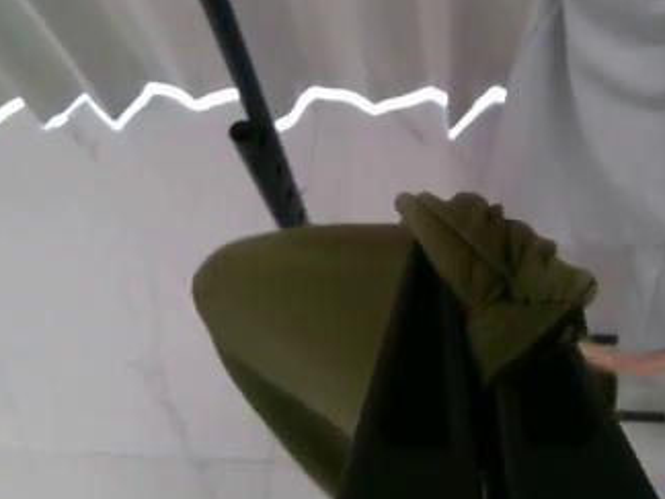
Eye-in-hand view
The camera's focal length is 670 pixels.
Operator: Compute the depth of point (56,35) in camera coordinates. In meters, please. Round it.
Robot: About 1.43 m from the camera.
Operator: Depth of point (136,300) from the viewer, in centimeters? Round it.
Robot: Roughly 141 cm.
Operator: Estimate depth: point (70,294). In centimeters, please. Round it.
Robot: 144 cm.
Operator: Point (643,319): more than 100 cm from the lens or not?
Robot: no
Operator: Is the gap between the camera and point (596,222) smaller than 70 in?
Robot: yes
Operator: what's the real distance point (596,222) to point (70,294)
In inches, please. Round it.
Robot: They're about 44 in apart.
